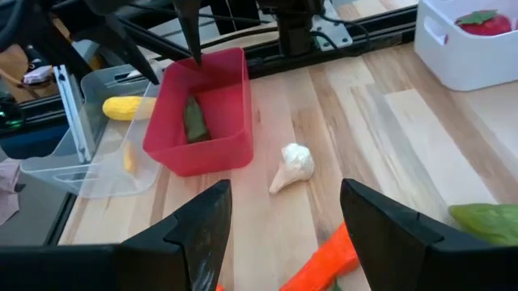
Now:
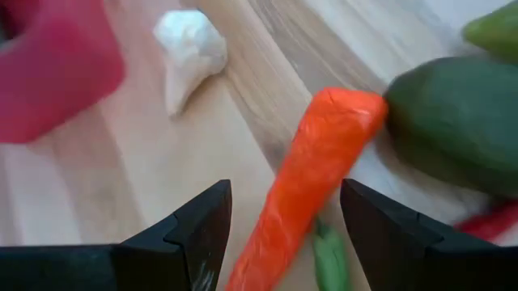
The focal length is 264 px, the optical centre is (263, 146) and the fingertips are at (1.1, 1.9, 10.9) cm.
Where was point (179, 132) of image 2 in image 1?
[271, 204]
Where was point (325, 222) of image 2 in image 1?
[340, 285]
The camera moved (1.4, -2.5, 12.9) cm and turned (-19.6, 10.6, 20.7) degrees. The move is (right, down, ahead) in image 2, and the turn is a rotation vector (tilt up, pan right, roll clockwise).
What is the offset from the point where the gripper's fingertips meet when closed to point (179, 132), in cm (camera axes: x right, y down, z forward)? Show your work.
Same point in image 1: (271, 204)
Lens distortion: small
Corrected for the turn = (271, 204) rotated by (19.6, -10.6, -20.7) degrees = (226, 117)
Shift in x = 226 − 179 = 47 px
Pixels from centre = 226 − 263 = -37 px
Depth = (focal length × move right − pixels from centre × move ahead) / shift = (264 × 1.4 − (-37) × 12.9) / 47 = (369.6 − (-477.3)) / 47 = 846.9 / 47 = 18.0 cm
Right of the camera = (x − centre x) × depth / focal length = (179 − 263) × 18.0 / 264 = -5.7 cm
Down from the camera = (y − centre y) × depth / focal length = (132 − 146) × 18.0 / 264 = -1.0 cm
Offset = (right, down, depth) − fingertips = (-5.7, -1.0, 18.0) − (1.1, 1.9, 10.9) = (-6.8, -2.9, 7.1) cm
Between the fingers? no
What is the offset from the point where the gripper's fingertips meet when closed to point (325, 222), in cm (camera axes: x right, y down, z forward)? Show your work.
Same point in image 1: (340, 285)
Lens distortion: small
Corrected for the turn = (340, 285) rotated by (19.6, -10.6, -20.7) degrees = (308, 160)
Shift in y = 160 − 222 = -62 px
Pixels from centre = 160 − 146 = 14 px
Depth = (focal length × move down − pixels from centre × move ahead) / shift = (264 × (-2.5) − 14 × 12.9) / (-62) = (-660 − 180.6) / (-62) = -840.6 / (-62) = 13.6 cm
Right of the camera = (x − centre x) × depth / focal length = (325 − 263) × 13.6 / 264 = 3.2 cm
Down from the camera = (y − centre y) × depth / focal length = (222 − 146) × 13.6 / 264 = 3.9 cm
Offset = (right, down, depth) − fingertips = (3.2, 3.9, 13.6) − (1.1, 1.9, 10.9) = (2.1, 2.0, 2.7) cm
Between the fingers? no
